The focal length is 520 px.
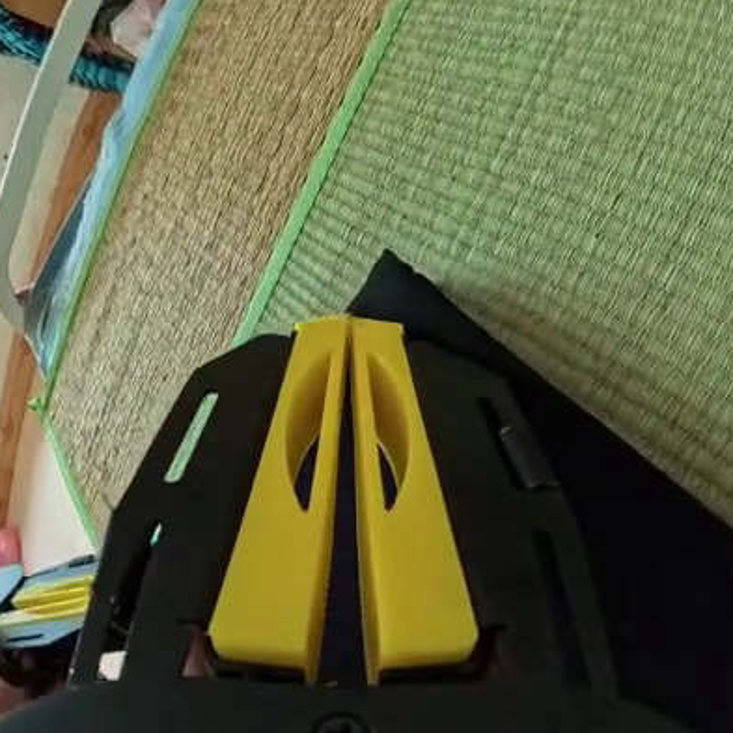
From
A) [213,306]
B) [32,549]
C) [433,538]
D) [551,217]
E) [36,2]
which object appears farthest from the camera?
[32,549]

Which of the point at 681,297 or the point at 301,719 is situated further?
the point at 681,297

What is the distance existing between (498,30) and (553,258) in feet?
0.401

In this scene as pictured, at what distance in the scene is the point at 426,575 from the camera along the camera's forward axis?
0.230ft

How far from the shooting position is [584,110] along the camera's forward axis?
19.2 centimetres

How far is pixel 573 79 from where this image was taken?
0.195 meters

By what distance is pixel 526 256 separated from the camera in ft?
0.675

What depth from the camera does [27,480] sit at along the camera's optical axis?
2.749m

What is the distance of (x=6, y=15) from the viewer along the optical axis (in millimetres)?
1399

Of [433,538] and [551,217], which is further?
[551,217]

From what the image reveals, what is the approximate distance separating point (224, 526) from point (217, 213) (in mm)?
336

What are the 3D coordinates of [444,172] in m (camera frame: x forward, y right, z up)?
(0.236, 0.038, 0.091)

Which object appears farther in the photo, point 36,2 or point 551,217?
point 36,2

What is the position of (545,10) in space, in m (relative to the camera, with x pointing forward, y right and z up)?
(0.204, 0.086, 0.165)

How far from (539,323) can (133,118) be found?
1.689ft

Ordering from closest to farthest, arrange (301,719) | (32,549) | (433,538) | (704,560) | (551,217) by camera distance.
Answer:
(301,719), (433,538), (704,560), (551,217), (32,549)

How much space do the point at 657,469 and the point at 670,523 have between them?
0.019 meters

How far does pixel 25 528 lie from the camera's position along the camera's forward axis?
2.727 metres

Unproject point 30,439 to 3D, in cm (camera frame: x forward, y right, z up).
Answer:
(280.9, -205.2, -46.5)

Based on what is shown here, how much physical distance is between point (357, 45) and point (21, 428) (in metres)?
3.593

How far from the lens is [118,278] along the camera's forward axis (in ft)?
1.539

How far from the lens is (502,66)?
21.8cm

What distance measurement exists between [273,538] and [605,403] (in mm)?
146
